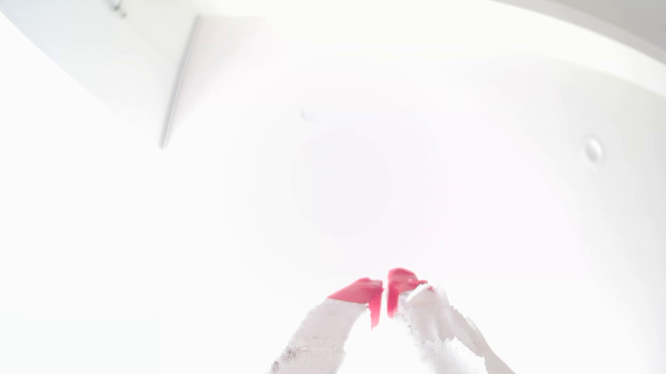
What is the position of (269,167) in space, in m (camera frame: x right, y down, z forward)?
(-0.067, -0.024, 0.355)

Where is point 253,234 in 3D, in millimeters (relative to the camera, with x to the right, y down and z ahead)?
(-80, 32, 347)

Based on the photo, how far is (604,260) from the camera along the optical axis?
340mm

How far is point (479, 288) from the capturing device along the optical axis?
33.9cm

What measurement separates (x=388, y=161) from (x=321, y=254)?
94 millimetres

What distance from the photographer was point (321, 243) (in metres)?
0.346

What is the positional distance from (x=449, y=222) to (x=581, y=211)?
0.447 feet

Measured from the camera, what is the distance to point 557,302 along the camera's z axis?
335mm

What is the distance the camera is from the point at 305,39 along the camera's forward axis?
37.1 centimetres

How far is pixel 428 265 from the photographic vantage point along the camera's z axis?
34.2cm

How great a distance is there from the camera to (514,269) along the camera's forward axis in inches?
13.44

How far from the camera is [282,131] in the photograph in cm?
35.9

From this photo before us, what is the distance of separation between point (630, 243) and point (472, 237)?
0.183m

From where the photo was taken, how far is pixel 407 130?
360 millimetres

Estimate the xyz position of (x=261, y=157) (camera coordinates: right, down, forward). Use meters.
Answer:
(-0.075, -0.033, 0.356)

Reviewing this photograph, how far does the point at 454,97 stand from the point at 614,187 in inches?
7.53

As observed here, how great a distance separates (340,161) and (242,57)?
13.7cm

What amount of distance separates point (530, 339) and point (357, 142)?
0.233m
